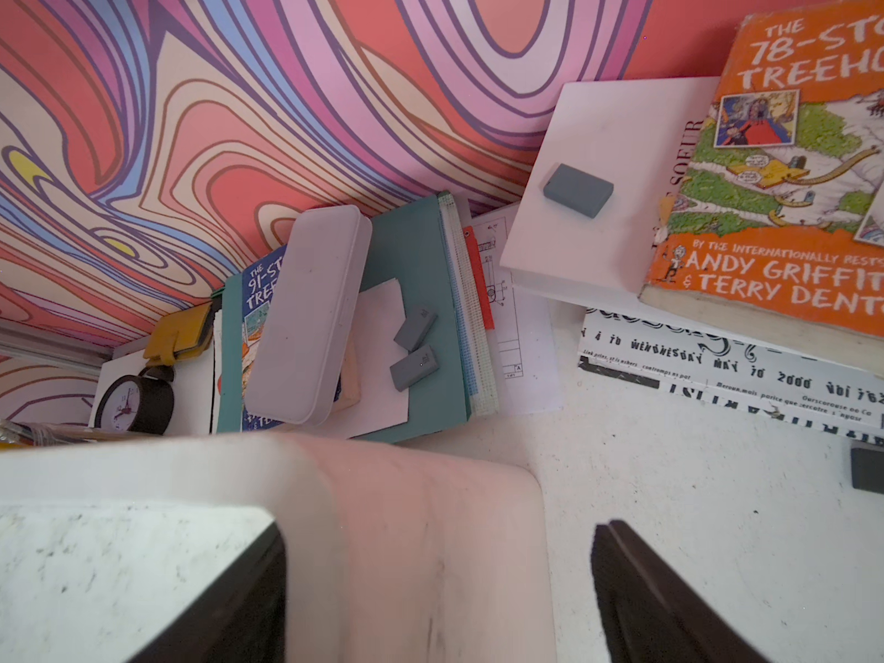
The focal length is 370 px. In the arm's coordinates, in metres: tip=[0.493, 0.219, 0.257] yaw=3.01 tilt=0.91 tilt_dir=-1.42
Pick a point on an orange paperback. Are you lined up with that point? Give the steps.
Orange paperback: pixel (835, 219)
Spot straight below the gripper: (555, 512)
Gap right in the picture ≈ 0.166 m
Gap up in the picture ≈ 0.133 m
Picture right, in the arm's axes = (cos(yaw), sin(yaw)) = (cos(3.01), sin(3.01)) = (-0.991, 0.131)
Picture up, in the arm's axes = (-sin(yaw), cos(yaw)) = (-0.131, -0.991)
Move = gap right × picture right + gap up × picture up = 0.166 × (-0.991, 0.131) + 0.133 × (-0.131, -0.991) = (-0.182, -0.110) m
Goal = tip + move = (0.493, 0.219) + (-0.182, -0.110) = (0.311, 0.109) m
Distance to move = √((-0.182)² + (-0.110)²) = 0.213 m
Lined up (within 0.02 m)? 0.213 ≥ 0.02, so no
